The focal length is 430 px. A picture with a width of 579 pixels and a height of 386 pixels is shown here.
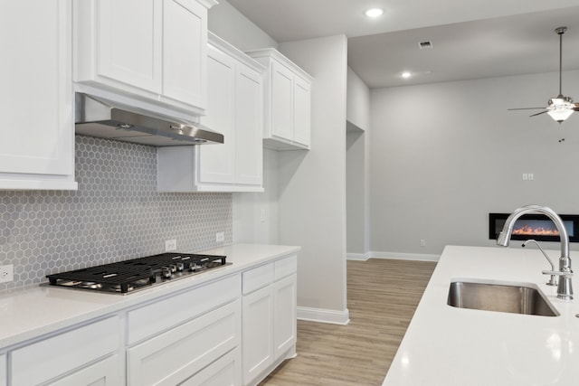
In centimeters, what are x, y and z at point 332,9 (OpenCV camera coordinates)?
(37, -158, 365)

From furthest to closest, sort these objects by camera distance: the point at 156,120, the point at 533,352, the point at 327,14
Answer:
the point at 327,14, the point at 156,120, the point at 533,352

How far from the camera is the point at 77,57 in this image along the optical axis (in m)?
1.75

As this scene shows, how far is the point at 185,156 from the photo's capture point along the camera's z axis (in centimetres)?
260

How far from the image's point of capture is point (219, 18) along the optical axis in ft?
11.2

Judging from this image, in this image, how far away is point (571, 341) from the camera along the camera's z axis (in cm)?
123

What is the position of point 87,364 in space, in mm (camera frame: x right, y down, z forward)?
(-731, 622, 1537)

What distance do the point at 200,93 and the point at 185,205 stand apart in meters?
0.88

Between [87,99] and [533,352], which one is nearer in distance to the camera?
[533,352]

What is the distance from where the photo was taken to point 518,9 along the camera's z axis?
3592 mm

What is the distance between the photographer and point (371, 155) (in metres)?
8.12

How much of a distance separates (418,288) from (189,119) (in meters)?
4.34

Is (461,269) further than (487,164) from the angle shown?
No

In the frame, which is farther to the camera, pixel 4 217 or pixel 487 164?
pixel 487 164

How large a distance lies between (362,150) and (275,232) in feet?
12.6

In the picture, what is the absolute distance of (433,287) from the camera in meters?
1.93

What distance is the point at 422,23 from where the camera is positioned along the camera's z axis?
12.9 feet

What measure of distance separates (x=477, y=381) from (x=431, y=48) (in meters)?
5.39

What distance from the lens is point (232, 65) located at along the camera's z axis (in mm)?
2963

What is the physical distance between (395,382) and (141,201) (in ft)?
6.61

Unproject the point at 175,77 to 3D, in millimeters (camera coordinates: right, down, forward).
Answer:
(-604, -616, 2262)

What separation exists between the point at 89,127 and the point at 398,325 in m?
3.44

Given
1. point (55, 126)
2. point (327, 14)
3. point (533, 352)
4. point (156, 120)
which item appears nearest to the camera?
point (533, 352)
